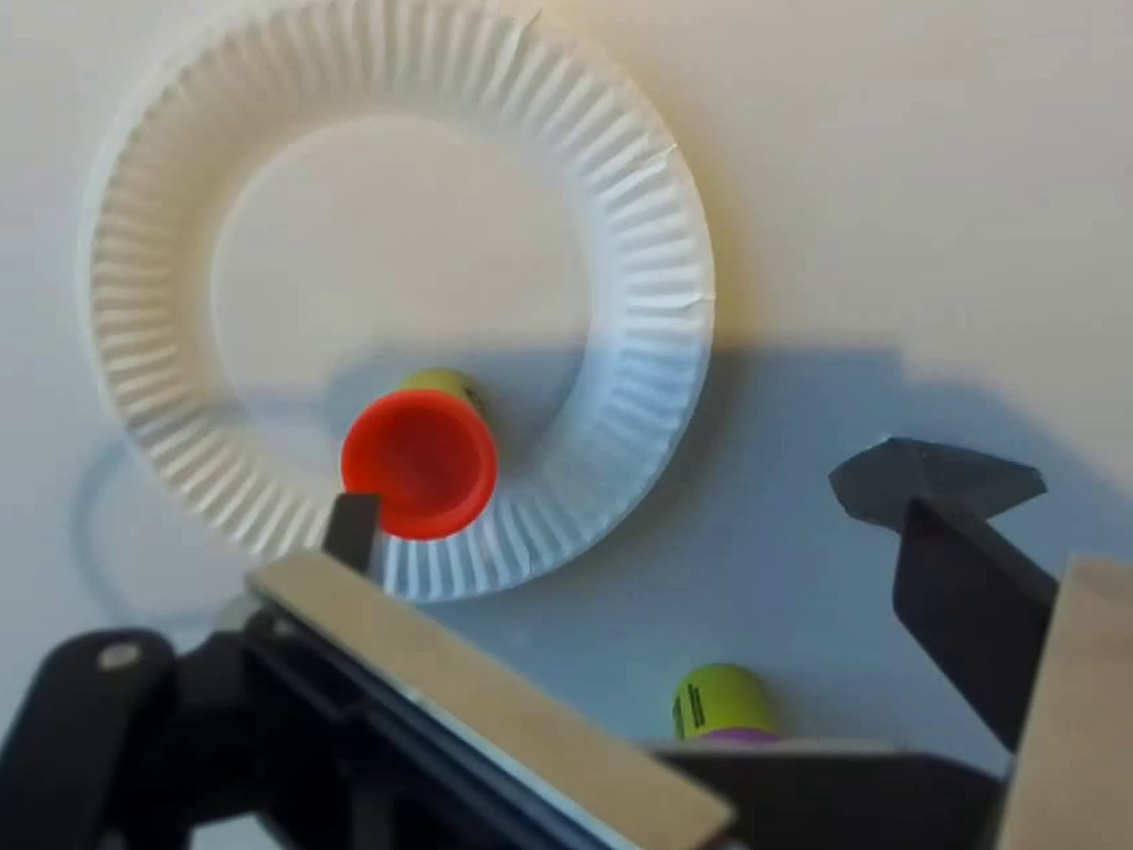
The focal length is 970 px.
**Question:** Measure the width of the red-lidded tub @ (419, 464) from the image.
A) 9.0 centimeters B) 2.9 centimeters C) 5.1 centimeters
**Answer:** C

